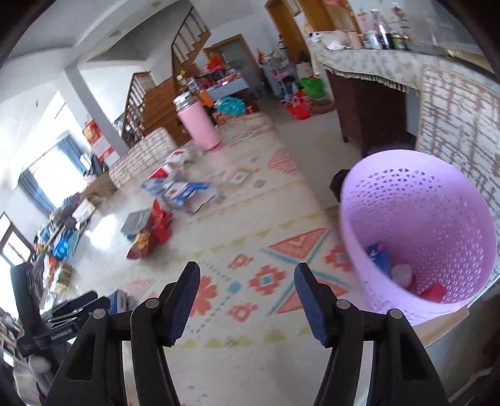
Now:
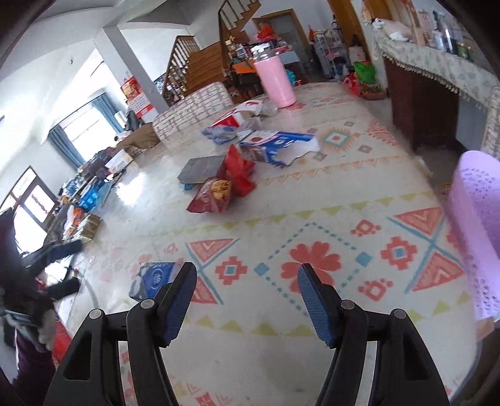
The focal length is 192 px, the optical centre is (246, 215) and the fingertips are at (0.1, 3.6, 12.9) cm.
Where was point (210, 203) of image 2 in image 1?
[137, 252]
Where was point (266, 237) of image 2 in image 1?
[172, 275]
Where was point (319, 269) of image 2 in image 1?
[202, 297]
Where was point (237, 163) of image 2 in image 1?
[158, 215]
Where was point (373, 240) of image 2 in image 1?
[244, 271]
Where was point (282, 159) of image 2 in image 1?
[190, 207]
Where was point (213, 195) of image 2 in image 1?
[138, 246]
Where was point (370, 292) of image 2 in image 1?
[236, 315]
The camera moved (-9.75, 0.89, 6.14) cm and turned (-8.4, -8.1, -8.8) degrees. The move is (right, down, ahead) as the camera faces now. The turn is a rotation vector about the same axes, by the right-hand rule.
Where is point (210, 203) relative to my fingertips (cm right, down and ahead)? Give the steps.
In image 1: (137, 252)
Lens distortion: too large to triangulate
Depth by eye ≈ 24.9 cm
Right of the camera = (x - centre x) × depth / focal length = (210 - 246) × 24.9 / 192 = -4.7 cm
Down from the camera = (y - centre y) × depth / focal length = (203 - 215) × 24.9 / 192 = -1.6 cm
From the fingertips = (right, down, depth) - fingertips = (-4.7, -1.6, 24.9) - (0.1, 3.6, 12.9) = (-4.8, -5.2, 12.0) cm
Between the fingers? no
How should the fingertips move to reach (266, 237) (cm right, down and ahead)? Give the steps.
In image 1: (172, 275)
Lens distortion: too large to triangulate
Depth by eye ≈ 20.7 cm
Right of the camera = (x - centre x) × depth / focal length = (266 - 246) × 20.7 / 192 = 2.2 cm
Down from the camera = (y - centre y) × depth / focal length = (237 - 215) × 20.7 / 192 = 2.4 cm
From the fingertips = (right, down, depth) - fingertips = (2.2, 2.4, 20.7) - (0.1, 3.6, 12.9) = (2.1, -1.2, 7.8) cm
Between the fingers? no
